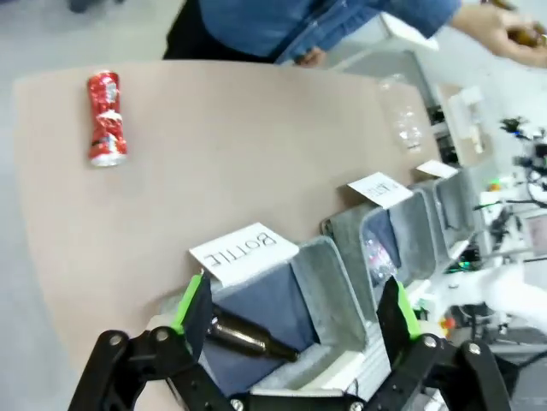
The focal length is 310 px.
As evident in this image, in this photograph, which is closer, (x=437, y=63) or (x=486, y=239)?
(x=486, y=239)

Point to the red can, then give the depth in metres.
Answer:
(107, 117), 0.339 metres

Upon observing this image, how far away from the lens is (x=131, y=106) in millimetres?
403

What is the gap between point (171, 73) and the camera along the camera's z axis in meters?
0.442

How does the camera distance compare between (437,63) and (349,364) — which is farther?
(437,63)

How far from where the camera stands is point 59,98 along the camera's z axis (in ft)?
1.147

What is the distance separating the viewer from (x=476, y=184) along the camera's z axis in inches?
62.53

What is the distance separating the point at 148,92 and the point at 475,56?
3191mm

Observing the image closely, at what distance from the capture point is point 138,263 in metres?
0.392

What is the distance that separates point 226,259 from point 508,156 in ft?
10.080

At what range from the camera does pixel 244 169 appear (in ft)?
1.645

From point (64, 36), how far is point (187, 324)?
1417 mm

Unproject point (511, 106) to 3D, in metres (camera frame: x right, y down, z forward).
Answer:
(2.304, -0.992, 2.145)

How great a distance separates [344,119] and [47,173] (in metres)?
0.585

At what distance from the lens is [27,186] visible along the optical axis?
1.051ft

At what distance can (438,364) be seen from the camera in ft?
0.272

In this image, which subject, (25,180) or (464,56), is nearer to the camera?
(25,180)

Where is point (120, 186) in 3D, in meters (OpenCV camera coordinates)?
(-0.199, -0.035, 0.390)
